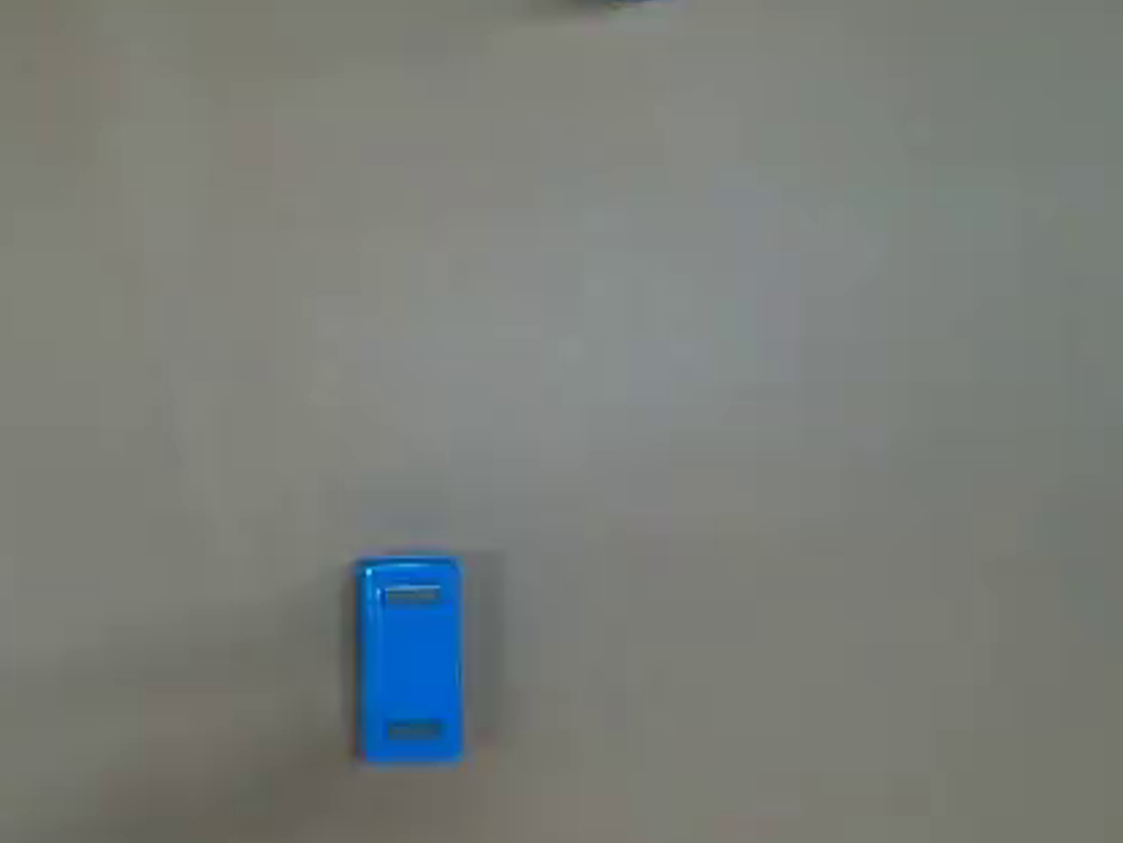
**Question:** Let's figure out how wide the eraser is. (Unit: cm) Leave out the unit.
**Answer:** 5.5

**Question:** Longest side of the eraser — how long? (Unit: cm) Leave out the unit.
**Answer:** 11.0

